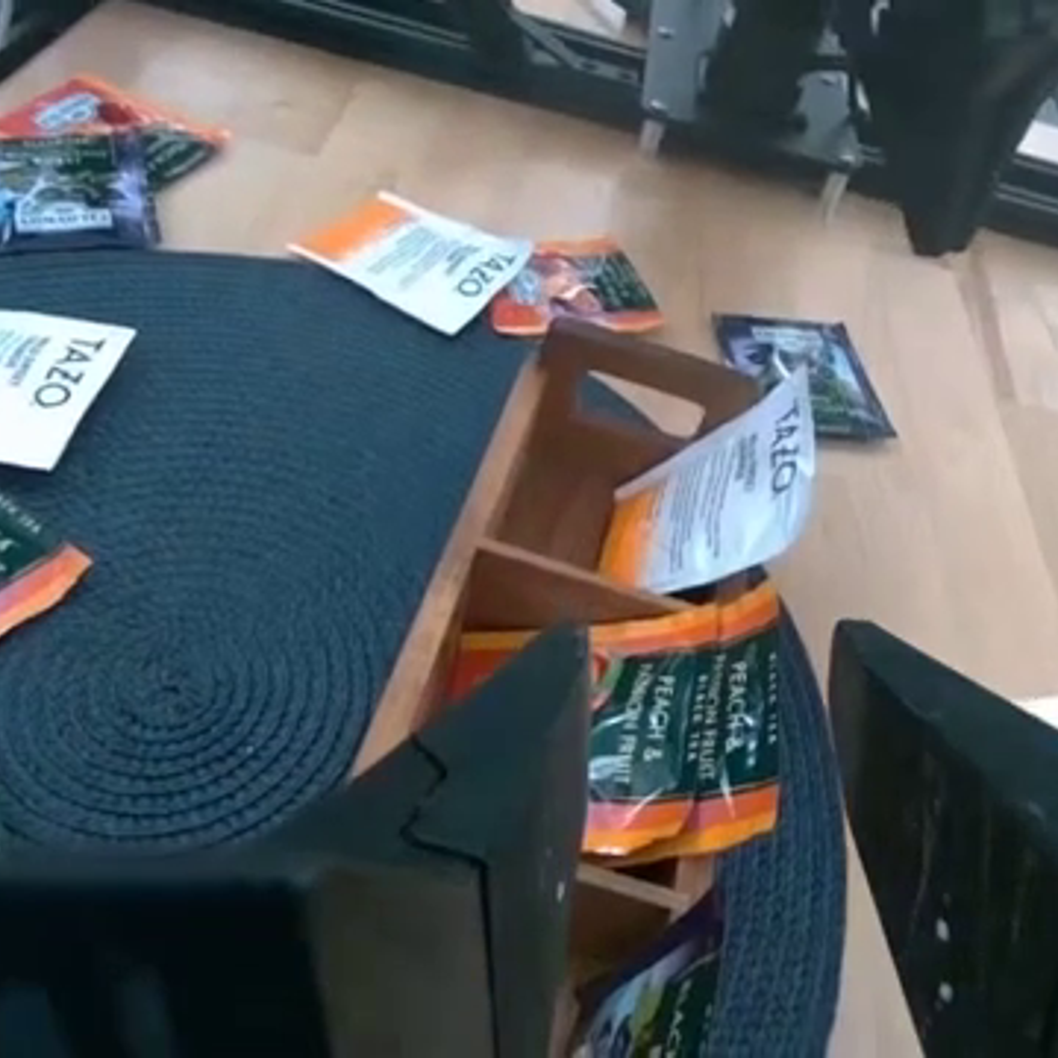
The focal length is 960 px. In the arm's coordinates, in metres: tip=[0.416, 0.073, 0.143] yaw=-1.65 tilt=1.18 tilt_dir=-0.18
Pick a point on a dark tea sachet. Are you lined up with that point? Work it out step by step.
Dark tea sachet: at (60, 192)
Spot straight below the gripper: below the picture
Gap right in the picture: about -0.202 m
Gap up in the picture: about 0.290 m
Picture right, in the arm's axes = (cos(yaw), sin(yaw)) = (cos(-1.65), sin(-1.65)) = (-0.079, -0.997)
Picture up, in the arm's axes = (-sin(yaw), cos(yaw)) = (0.997, -0.079)
Move = gap right * picture right + gap up * picture up = -0.202 * (-0.079, -0.997) + 0.290 * (0.997, -0.079) = (0.305, 0.178) m
Goal = tip + move = (0.416, 0.073) + (0.305, 0.178) = (0.721, 0.251) m
Distance to move = sqrt(0.305^2 + 0.178^2) = 0.353 m
Lined up (within 0.02 m)? 0.353 >= 0.02, so no
